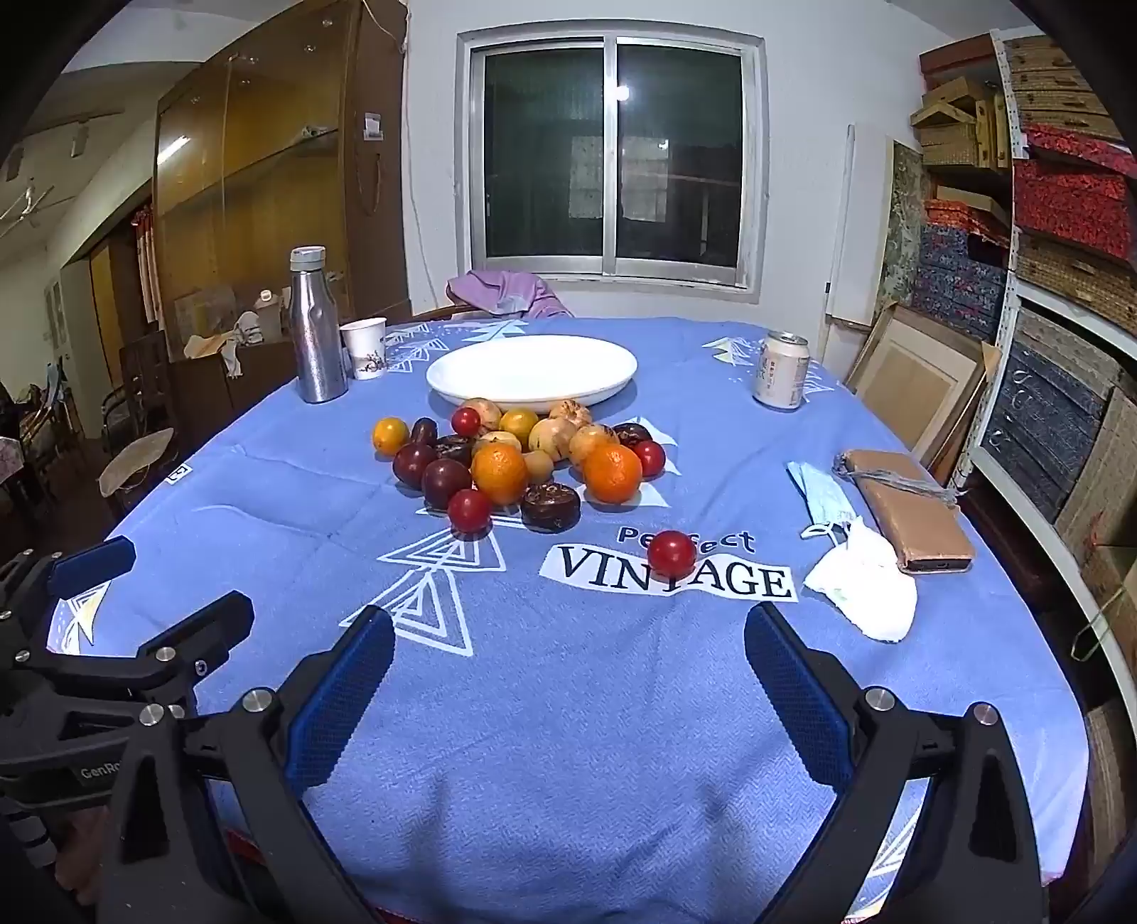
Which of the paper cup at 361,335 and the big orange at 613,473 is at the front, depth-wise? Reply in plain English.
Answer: Of the paper cup at 361,335 and the big orange at 613,473, the camera is closer to the big orange.
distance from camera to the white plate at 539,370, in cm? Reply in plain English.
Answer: Looking through the camera, the white plate at 539,370 is about 57.9 cm away.
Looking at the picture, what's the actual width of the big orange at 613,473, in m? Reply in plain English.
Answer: The physical width of the big orange at 613,473 comes out to 0.044 m.
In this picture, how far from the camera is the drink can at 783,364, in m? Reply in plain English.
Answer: From the viewpoint of this photo, the drink can at 783,364 is 0.471 m away.
